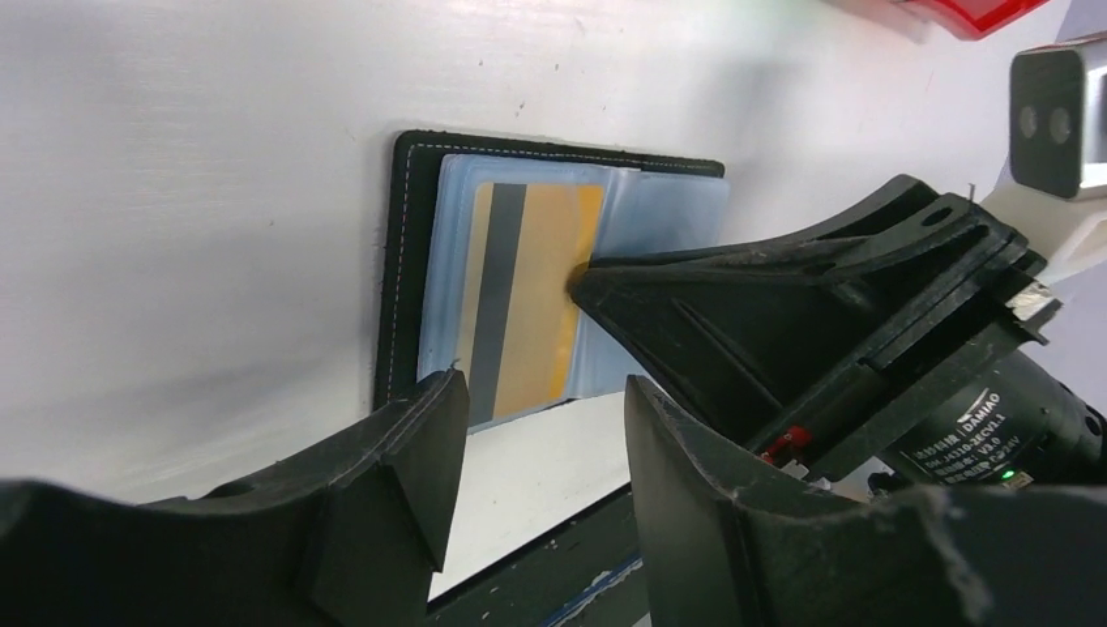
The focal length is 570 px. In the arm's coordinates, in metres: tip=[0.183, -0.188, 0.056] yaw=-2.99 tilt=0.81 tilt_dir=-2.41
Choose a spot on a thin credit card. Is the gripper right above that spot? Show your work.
Thin credit card: at (535, 221)
Going straight down, the gripper lands at: (455, 323)
Offset right in the image: about 0.032 m
Offset up in the image: about 0.028 m
Image right, in the arm's axes = (cos(yaw), sin(yaw)) = (cos(-2.99), sin(-2.99)) = (-0.989, -0.151)
Image up, in the arm's axes = (-sin(yaw), cos(yaw)) = (0.151, -0.989)
Move = offset right * image right + offset up * image up = 0.032 * (-0.989, -0.151) + 0.028 * (0.151, -0.989) = (-0.027, -0.033) m
Target = tip + move = (0.183, -0.188) + (-0.027, -0.033) = (0.156, -0.221) m
Distance to move = sqrt((-0.027)^2 + (-0.033)^2) = 0.043 m
Lined up (within 0.02 m)? 0.043 >= 0.02, so no
